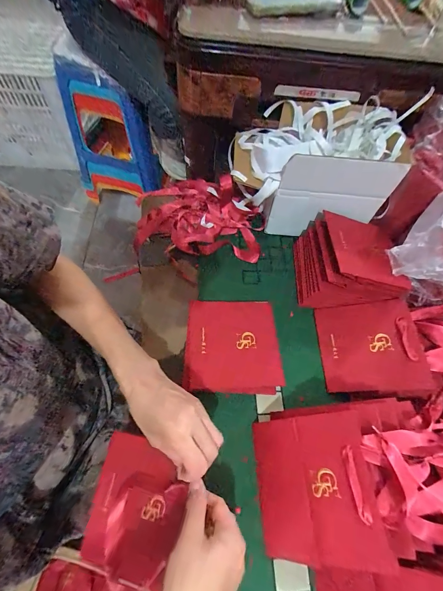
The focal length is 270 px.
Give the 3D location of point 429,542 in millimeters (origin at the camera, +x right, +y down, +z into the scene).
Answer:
(208, 247, 273)

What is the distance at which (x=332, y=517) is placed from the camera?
29.2 centimetres

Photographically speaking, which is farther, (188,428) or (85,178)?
(85,178)

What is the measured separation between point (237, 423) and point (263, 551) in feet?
0.466

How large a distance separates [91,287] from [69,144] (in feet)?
3.928

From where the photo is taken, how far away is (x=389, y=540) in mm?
261

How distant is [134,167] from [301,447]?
3.529 feet

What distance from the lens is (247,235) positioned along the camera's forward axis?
1.776 feet

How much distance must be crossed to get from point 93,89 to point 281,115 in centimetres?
72.5

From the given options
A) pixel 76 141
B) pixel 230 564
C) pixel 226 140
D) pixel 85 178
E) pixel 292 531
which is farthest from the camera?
pixel 85 178

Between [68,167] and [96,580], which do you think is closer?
[96,580]

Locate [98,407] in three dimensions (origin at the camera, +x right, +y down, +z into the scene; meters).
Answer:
(-0.220, 0.200, 0.486)

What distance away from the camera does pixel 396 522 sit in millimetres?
265

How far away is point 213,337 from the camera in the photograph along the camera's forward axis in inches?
16.58

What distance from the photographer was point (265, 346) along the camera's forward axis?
1.396 feet

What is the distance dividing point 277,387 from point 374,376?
0.145 meters

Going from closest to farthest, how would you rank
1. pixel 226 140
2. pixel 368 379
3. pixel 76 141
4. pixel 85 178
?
pixel 368 379 < pixel 226 140 < pixel 76 141 < pixel 85 178

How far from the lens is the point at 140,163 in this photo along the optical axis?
103.8 cm

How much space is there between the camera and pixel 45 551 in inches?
15.23

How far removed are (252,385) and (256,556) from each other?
193 millimetres

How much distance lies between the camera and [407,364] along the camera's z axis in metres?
0.395

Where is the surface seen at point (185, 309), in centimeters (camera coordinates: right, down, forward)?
(-6.2, 2.3, 46.4)

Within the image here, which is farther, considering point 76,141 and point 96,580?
point 76,141
